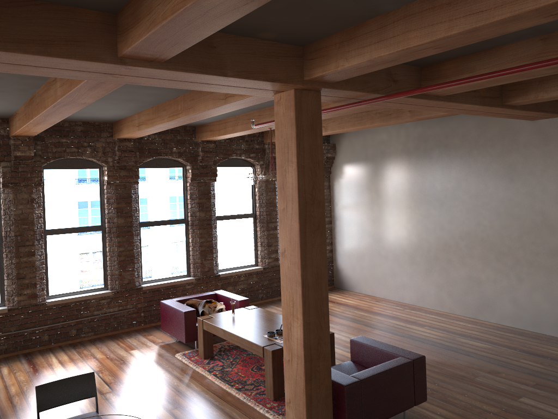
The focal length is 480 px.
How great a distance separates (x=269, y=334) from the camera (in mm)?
5536

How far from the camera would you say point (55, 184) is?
746 cm

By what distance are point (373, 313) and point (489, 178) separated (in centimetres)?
297

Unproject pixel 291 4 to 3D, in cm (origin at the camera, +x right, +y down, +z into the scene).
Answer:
(8, -110, 290)

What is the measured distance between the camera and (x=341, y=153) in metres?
10.2

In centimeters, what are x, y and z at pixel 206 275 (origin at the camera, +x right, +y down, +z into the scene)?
(-131, 159, 875)

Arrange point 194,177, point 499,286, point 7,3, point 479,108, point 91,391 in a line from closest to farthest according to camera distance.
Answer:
point 7,3 < point 91,391 < point 479,108 < point 499,286 < point 194,177

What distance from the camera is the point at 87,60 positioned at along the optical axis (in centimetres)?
286

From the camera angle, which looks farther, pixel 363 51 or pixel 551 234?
pixel 551 234

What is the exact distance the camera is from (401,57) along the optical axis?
10.5 ft

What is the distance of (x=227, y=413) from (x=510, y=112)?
4763mm

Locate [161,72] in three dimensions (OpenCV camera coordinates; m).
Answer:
(-0.79, -0.76, 3.22)

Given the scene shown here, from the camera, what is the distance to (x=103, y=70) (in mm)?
3101

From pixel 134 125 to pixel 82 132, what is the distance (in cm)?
113

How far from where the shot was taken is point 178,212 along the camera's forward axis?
8.66 meters

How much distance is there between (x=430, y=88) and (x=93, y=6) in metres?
2.54

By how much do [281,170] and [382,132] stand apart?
563cm

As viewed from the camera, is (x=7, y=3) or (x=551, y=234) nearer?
(x=7, y=3)

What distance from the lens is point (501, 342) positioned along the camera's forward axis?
6.69 meters

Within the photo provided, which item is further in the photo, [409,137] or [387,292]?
[387,292]

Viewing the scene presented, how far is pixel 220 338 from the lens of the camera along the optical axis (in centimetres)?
733

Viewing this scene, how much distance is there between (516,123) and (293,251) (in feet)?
16.1

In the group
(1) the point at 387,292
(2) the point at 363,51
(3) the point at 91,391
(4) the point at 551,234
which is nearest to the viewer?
(2) the point at 363,51
